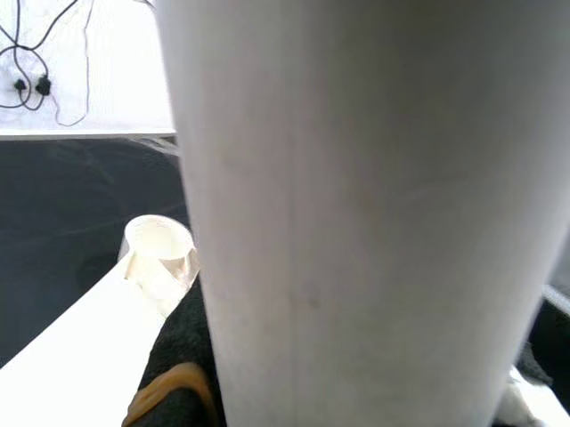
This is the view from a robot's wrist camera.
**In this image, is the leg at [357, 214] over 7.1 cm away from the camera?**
nope

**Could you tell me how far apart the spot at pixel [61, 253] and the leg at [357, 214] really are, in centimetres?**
around 33 cm

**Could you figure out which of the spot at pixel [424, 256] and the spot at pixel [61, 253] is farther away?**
the spot at pixel [61, 253]

